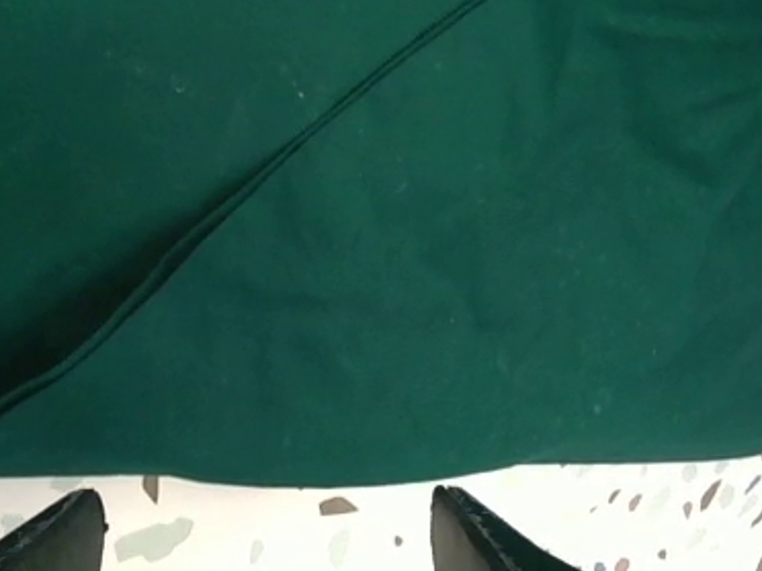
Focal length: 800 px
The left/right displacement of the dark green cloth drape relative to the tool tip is 7 mm to the left.
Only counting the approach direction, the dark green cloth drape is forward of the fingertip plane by 110 mm.
